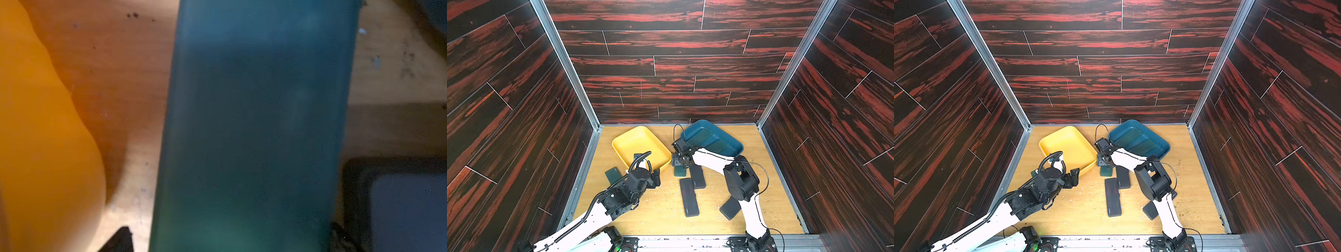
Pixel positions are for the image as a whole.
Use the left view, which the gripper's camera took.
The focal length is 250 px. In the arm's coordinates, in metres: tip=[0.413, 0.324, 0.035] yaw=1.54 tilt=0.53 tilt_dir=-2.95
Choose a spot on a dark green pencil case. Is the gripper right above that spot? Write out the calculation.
Dark green pencil case: pixel (254, 107)
Spot straight below the gripper: (235, 240)
Error right in the image ≈ 0.008 m
Error up in the image ≈ 0.047 m
Image right, in the arm's axes = (cos(yaw), sin(yaw)) = (cos(1.54), sin(1.54)) = (0.031, 1.000)
Image up, in the arm's axes = (-sin(yaw), cos(yaw)) = (-1.000, 0.031)
Move = error right · image right + error up · image up = 0.008 · (0.031, 1.000) + 0.047 · (-1.000, 0.031) = (-0.047, 0.009) m
Target = tip + move = (0.413, 0.324) + (-0.047, 0.009) = (0.366, 0.333) m
Length of the move = √((-0.047)² + 0.009²) = 0.048 m
Lined up (within 0.02 m)? 0.048 ≥ 0.02, so no
